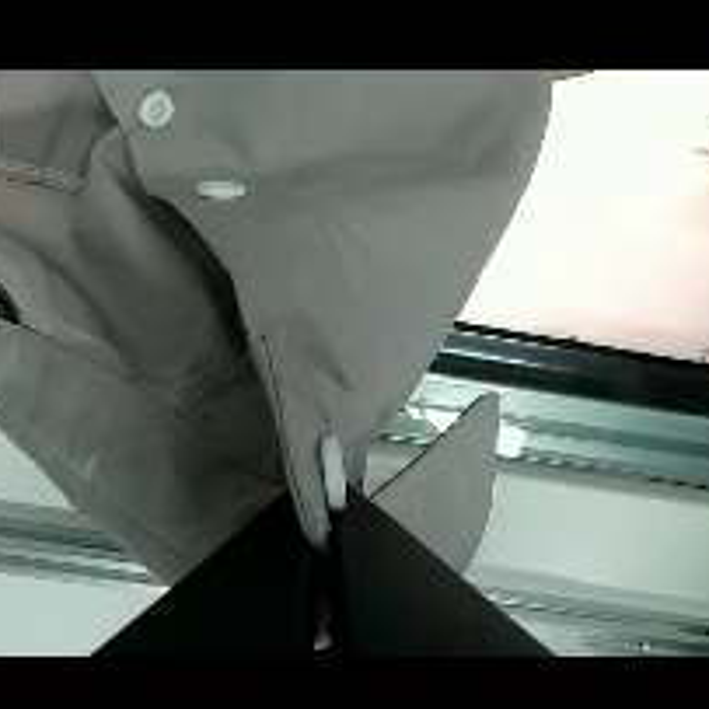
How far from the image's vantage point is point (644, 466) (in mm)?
398

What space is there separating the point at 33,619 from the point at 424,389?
0.257 m

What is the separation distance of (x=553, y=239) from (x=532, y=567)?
0.586 feet

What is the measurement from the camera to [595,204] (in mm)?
344

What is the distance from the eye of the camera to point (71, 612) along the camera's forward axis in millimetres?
433

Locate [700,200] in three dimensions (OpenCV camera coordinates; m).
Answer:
(0.143, -0.063, 0.344)

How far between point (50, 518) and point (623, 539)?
298 mm

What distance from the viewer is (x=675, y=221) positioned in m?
0.348

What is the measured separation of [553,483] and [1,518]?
0.284m

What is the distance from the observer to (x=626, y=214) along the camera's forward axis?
1.135ft

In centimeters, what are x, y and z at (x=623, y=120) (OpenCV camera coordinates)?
(10.6, -9.2, 33.0)

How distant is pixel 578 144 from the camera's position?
334mm

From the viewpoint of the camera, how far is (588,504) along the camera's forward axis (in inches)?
16.02

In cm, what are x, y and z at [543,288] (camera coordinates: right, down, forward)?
(8.3, -2.9, 35.9)

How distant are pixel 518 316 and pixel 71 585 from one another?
275 mm

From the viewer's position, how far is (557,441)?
39.1 centimetres

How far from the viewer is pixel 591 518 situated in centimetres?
41.1

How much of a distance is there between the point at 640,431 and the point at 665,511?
0.169ft
